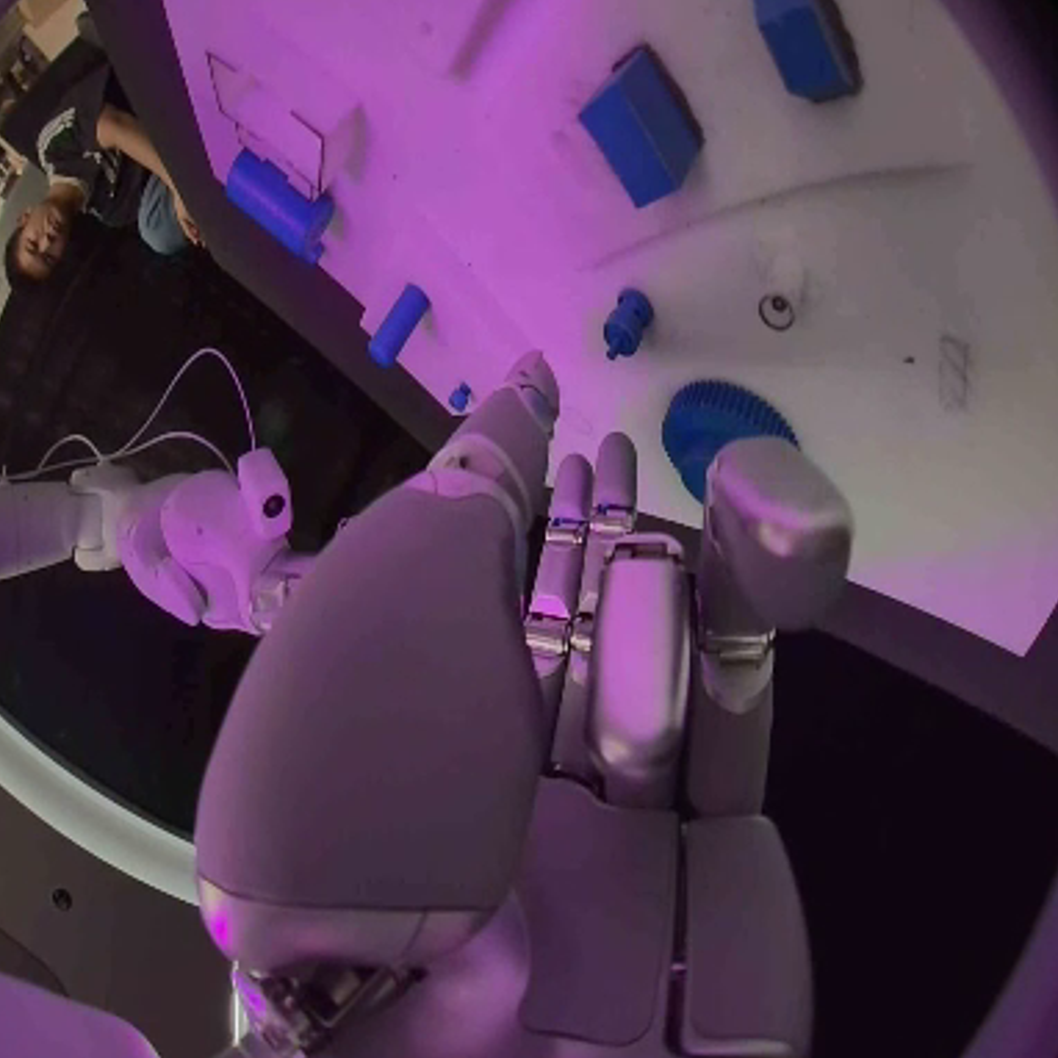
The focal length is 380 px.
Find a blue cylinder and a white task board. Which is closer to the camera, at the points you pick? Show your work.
Blue cylinder: at (414, 303), depth ≈ 17.9 cm
White task board: at (491, 211), depth ≈ 11.9 cm
Depths: 11.9 < 17.9
Answer: white task board
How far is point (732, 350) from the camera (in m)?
0.10
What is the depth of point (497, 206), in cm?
11.4
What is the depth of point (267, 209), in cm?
15.3
